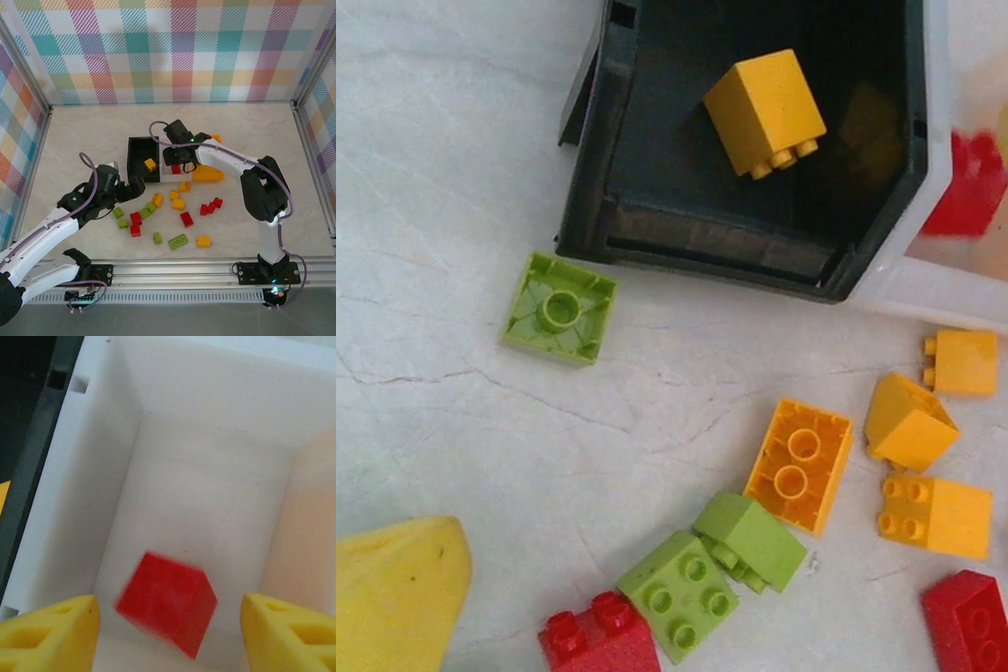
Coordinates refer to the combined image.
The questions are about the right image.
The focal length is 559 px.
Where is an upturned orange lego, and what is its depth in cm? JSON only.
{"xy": [798, 464], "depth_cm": 22.6}
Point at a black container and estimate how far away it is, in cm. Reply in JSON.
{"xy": [721, 253], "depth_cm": 20.8}
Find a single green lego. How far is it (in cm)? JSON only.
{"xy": [559, 308], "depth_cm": 19.6}
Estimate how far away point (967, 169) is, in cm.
28.2
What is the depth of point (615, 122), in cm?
16.2
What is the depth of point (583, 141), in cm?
16.4
